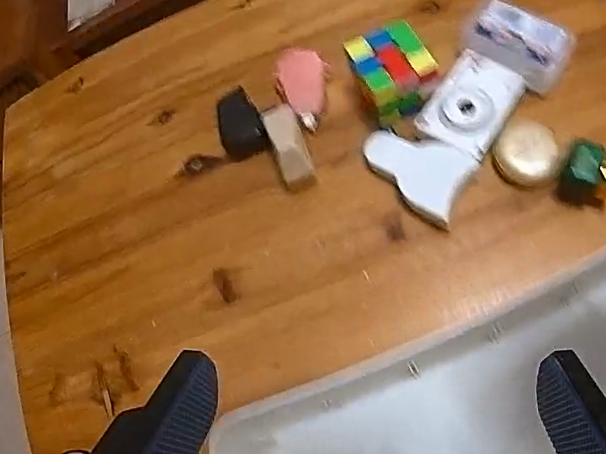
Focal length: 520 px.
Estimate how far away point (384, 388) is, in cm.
33.4
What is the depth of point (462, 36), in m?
0.396
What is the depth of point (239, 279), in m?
0.374
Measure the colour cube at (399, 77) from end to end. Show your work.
True span ~ 6.9 cm
Opposite edges: (377, 30), (415, 112)
Apparent span = sqrt((415 - 377)**2 + (112 - 30)**2) = 90 px
